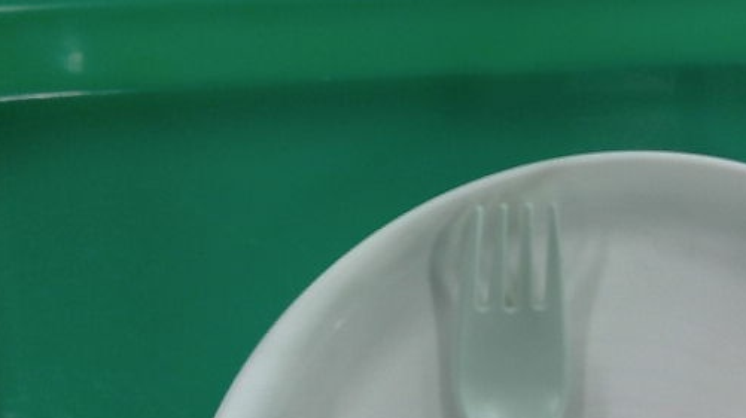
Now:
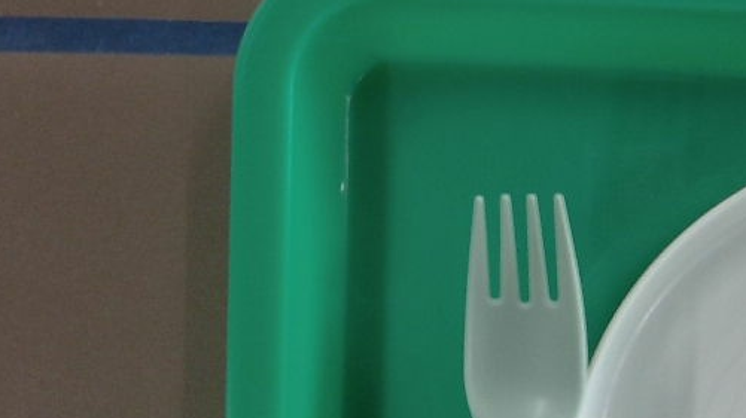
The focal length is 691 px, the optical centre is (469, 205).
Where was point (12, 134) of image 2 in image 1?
out of view
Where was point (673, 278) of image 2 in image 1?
[326, 349]
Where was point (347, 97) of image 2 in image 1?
out of view
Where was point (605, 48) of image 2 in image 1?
[210, 59]
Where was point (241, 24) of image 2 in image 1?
out of view
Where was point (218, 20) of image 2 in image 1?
out of view
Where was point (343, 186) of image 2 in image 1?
out of view
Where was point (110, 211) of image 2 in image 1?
out of view
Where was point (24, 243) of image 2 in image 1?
out of view
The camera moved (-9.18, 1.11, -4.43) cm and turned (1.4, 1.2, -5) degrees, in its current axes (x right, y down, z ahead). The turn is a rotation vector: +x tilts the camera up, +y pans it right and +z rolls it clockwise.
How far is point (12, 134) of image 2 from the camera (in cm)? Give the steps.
In image 1: out of view, so can't triangulate
Estimated depth ≈ 19.3 cm
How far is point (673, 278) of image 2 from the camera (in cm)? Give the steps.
In image 1: (326, 349)
Lens distortion: small
Without the rotation = (326, 349) rotated by (-1.4, -1.2, 5) degrees = (297, 354)
Disparity in x = 297 - 673 = -376 px
Pixels from centre = 297 - 469 = -172 px
Depth = (focal length * move right - pixels from centre * move ahead) / disparity = (691 * (-9.18) - (-172) * (-4.43)) / (-376) = (-6343.38 - 761.96) / (-376) = -7105.34 / (-376) = 18.9 cm
